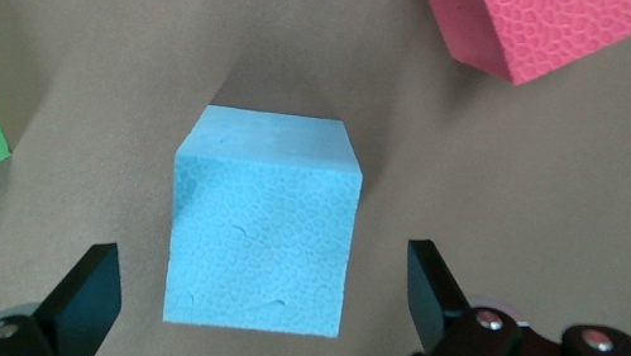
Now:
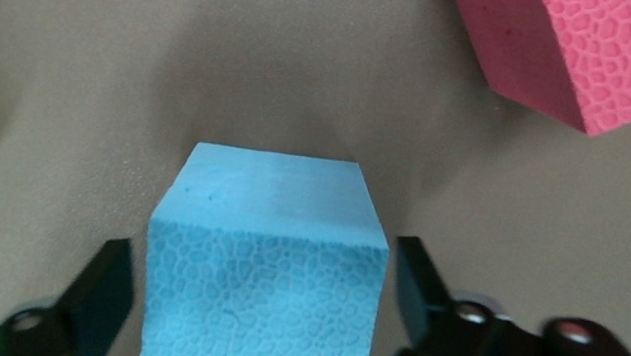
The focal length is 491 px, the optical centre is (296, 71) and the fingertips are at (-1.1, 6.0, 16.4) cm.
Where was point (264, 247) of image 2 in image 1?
[264, 174]
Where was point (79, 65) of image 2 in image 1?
[106, 41]
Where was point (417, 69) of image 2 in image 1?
[391, 40]
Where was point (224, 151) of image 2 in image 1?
[230, 111]
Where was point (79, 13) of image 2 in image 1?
out of view
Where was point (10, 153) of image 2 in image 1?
[49, 117]
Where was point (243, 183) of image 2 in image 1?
[247, 133]
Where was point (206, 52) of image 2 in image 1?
[214, 29]
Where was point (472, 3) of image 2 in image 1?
out of view
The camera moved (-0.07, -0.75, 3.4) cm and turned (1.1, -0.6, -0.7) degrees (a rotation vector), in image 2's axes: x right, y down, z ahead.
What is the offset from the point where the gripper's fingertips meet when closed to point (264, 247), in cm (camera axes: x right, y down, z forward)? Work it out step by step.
Same point in image 1: (264, 174)
Lens distortion: small
With the camera's turn undone = (264, 174) rotated by (-1.1, 0.6, 0.7) degrees = (268, 183)
Parallax in y = 183 - 247 = -64 px
Pixels from centre = 183 - 71 = 112 px
Depth = (focal length × move down - pixels from centre × move ahead) / parallax = (491 × (-0.75) - 112 × 3.4) / (-64) = (-368.25 - 380.8) / (-64) = -749.05 / (-64) = 11.7 cm
Right of the camera = (x - centre x) × depth / focal length = (264 - 296) × 11.7 / 491 = -0.8 cm
Down from the camera = (y - centre y) × depth / focal length = (247 - 71) × 11.7 / 491 = 4.2 cm
Offset = (right, down, depth) - fingertips = (-0.8, 4.2, 11.7) - (-1.1, 6.0, 16.4) = (0.3, -1.8, -4.7) cm
Would the fingertips close on that exact spot? no
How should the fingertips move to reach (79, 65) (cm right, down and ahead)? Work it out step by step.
Same point in image 1: (106, 41)
Lens distortion: small
With the camera's turn undone = (106, 41) rotated by (-1.1, 0.6, 0.7) degrees = (112, 48)
Parallax in x = 112 - 79 = 33 px
Pixels from centre = 112 - 296 = -184 px
Depth = (focal length × move right - pixels from centre × move ahead) / parallax = (491 × (-0.07) - (-184) × 3.4) / 33 = (-34.37 - (-625.6)) / 33 = 591.23 / 33 = 17.9 cm
Right of the camera = (x - centre x) × depth / focal length = (79 - 296) × 17.9 / 491 = -7.9 cm
Down from the camera = (y - centre y) × depth / focal length = (65 - 71) × 17.9 / 491 = -0.2 cm
Offset = (right, down, depth) - fingertips = (-7.9, -0.2, 17.9) - (-1.1, 6.0, 16.4) = (-6.8, -6.2, 1.5) cm
Would the fingertips close on that exact spot? no
